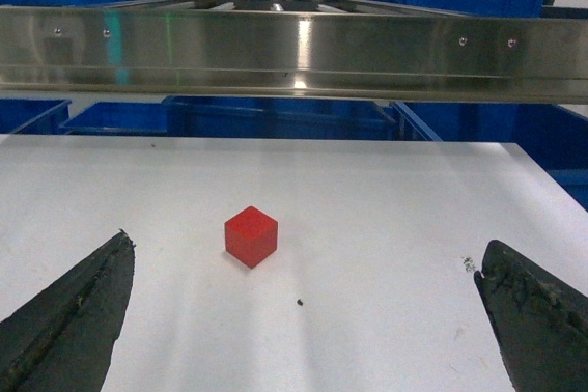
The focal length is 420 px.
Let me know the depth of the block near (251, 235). About 36.2 centimetres.
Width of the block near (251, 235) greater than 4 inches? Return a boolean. False
